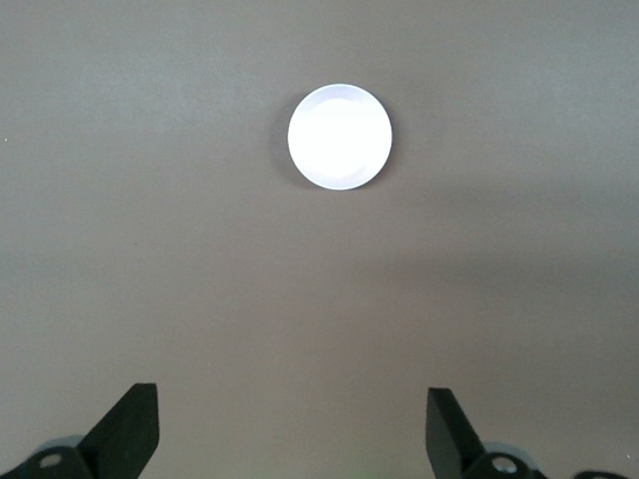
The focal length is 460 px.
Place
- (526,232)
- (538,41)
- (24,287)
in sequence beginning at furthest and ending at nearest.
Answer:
(24,287) > (526,232) > (538,41)

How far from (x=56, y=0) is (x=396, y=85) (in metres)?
0.420

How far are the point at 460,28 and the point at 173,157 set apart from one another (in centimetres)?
38.2

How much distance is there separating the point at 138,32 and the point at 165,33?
1.30 inches

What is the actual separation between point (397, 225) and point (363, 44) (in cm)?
22.5

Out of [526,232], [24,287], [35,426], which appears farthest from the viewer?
[35,426]

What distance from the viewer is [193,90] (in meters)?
0.561

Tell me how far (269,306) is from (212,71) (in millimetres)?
308

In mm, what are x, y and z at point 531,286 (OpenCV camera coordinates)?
(278, 62, 596)

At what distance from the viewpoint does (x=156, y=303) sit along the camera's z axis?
2.037 feet

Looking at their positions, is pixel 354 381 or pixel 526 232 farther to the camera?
pixel 354 381

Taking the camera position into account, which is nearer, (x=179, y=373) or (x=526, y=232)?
(x=526, y=232)

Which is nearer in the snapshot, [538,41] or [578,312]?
[538,41]

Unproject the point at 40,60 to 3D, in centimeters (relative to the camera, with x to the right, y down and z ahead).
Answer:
(-34.2, -22.0, 55.9)

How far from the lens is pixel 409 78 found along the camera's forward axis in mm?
551

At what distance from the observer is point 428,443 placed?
0.483ft

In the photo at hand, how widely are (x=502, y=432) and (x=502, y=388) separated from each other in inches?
2.68

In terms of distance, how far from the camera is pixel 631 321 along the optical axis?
600 millimetres

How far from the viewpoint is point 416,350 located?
0.620 meters

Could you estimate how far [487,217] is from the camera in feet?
1.906

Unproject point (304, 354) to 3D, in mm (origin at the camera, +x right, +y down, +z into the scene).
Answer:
(-20, 159, 628)

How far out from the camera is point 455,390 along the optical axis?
628 millimetres

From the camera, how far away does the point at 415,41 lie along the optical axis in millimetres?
542
